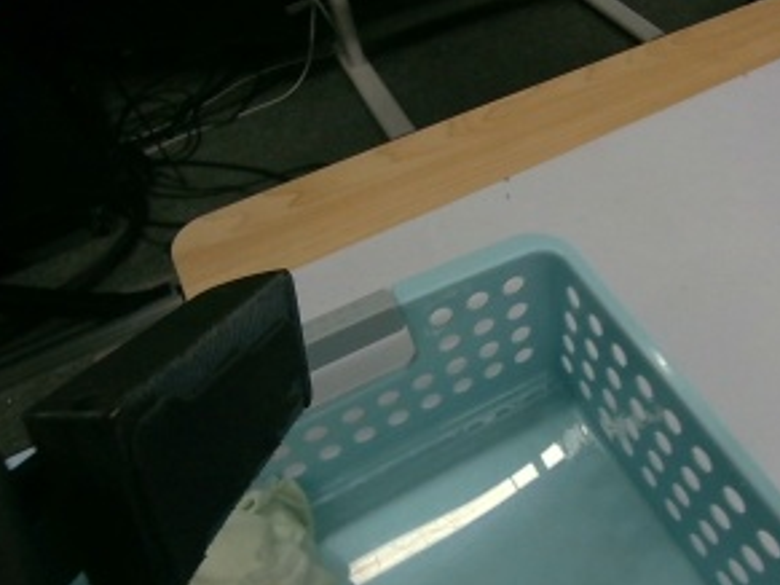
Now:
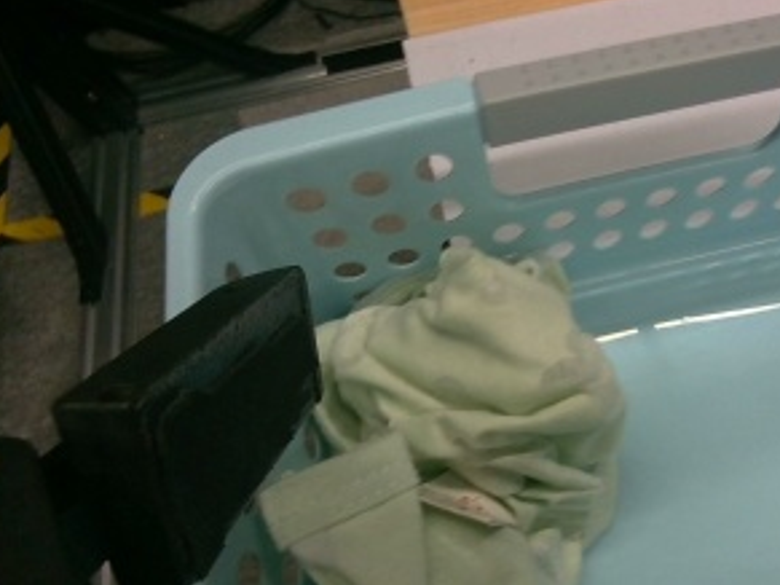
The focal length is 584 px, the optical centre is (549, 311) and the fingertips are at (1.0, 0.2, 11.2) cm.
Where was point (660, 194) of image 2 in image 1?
[351, 413]
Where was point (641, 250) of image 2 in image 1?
[367, 449]
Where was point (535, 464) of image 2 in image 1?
out of view
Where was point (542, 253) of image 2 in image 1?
[277, 477]
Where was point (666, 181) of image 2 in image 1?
[348, 405]
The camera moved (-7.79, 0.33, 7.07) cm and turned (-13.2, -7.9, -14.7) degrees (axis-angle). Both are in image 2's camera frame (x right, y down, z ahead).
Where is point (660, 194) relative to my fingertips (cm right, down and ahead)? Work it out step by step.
Match in image 1: (351, 413)
Lens distortion: small
Corrected for the turn = (351, 413) rotated by (13.2, 7.9, 14.7) degrees = (436, 236)
Shift in x = 436 - 660 = -224 px
Pixels from centre = 436 - 549 = -113 px
Depth = (focal length * move right - pixels from centre * move ahead) / shift = (584 * (-7.79) - (-113) * 7.07) / (-224) = (-4549.36 - (-798.91)) / (-224) = -3750.45 / (-224) = 16.7 cm
Right of the camera = (x - centre x) * depth / focal length = (660 - 549) * 16.7 / 584 = 3.2 cm
Down from the camera = (y - centre y) * depth / focal length = (194 - 311) * 16.7 / 584 = -3.3 cm
From the fingertips = (right, down, depth) - fingertips = (3.2, -3.3, 16.7) - (1.0, 0.2, 11.2) = (2.2, -3.5, 5.5) cm
If I closed now, would that point be between the fingertips? no
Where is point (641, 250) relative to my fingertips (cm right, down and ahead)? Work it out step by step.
Match in image 1: (367, 449)
Lens distortion: small
Corrected for the turn = (367, 449) rotated by (13.2, 7.9, 14.7) degrees = (444, 273)
Shift in x = 444 - 641 = -197 px
Pixels from centre = 444 - 549 = -105 px
Depth = (focal length * move right - pixels from centre * move ahead) / shift = (584 * (-7.79) - (-105) * 7.07) / (-197) = (-4549.36 - (-742.35)) / (-197) = -3807.01 / (-197) = 19.3 cm
Right of the camera = (x - centre x) * depth / focal length = (641 - 549) * 19.3 / 584 = 3.0 cm
Down from the camera = (y - centre y) * depth / focal length = (250 - 311) * 19.3 / 584 = -2.0 cm
From the fingertips = (right, down, depth) - fingertips = (3.0, -2.0, 19.3) - (1.0, 0.2, 11.2) = (2.0, -2.2, 8.1) cm
If I closed now, would that point be between the fingertips? no
